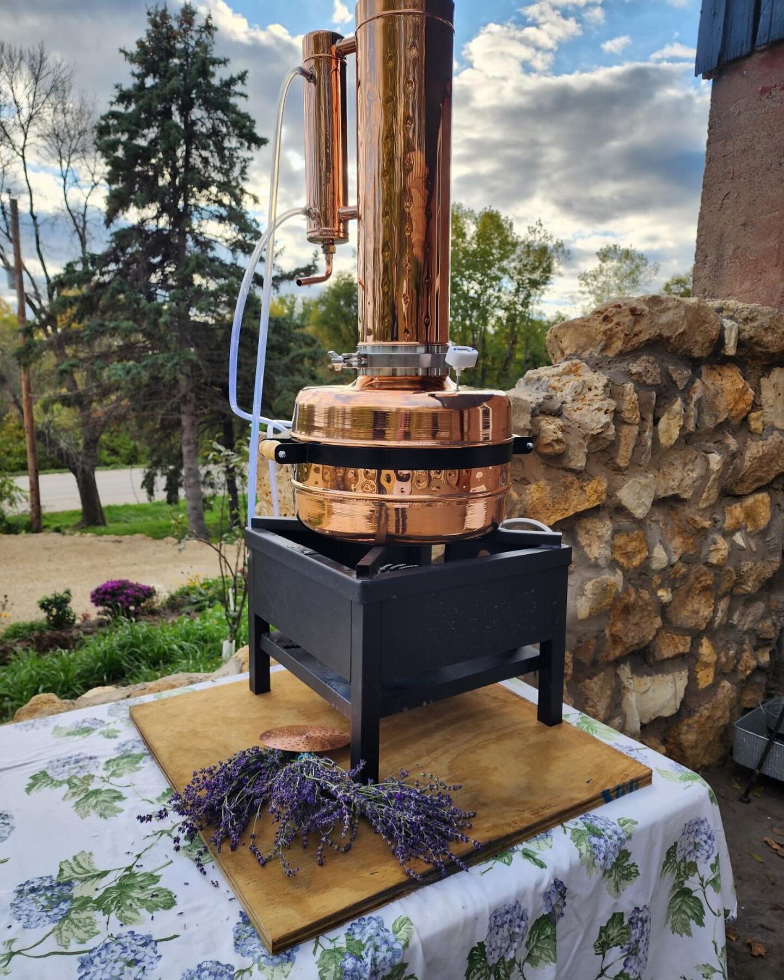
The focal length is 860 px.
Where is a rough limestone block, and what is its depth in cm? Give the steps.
Pixel: (639, 328)
Edge pixels: (547, 338), (720, 320)
Apparent span = √((720 - 547)² + (338 - 320)²) = 174 px
Physical span ≈ 43.7 cm
Depth = focal length · physical span / apparent span = 860 · 43.7 / 174 = 216.0 cm
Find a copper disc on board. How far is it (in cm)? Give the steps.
Pixel: (304, 738)
Edge pixels: (259, 738), (350, 739)
Apparent span = √((350 - 259)² + (739 - 738)²) = 91 px
Physical span ≈ 13.7 cm
Depth = focal length · physical span / apparent span = 860 · 13.7 / 91 = 129.5 cm
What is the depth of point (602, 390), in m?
2.08
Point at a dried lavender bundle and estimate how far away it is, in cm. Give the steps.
Pixel: (318, 809)
Edge pixels: (141, 815), (470, 824)
Apparent span = √((470 - 141)² + (824 - 815)²) = 329 px
Physical span ≈ 43.4 cm
Depth = focal length · physical span / apparent span = 860 · 43.4 / 329 = 113.4 cm
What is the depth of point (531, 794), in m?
1.23
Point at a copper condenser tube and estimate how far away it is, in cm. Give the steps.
Pixel: (325, 140)
Edge pixels: (319, 279), (323, 30)
Apparent span = √((323 - 319)² + (279 - 30)²) = 249 px
Physical span ≈ 38.1 cm
Depth = focal length · physical span / apparent span = 860 · 38.1 / 249 = 131.6 cm
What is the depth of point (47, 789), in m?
1.25
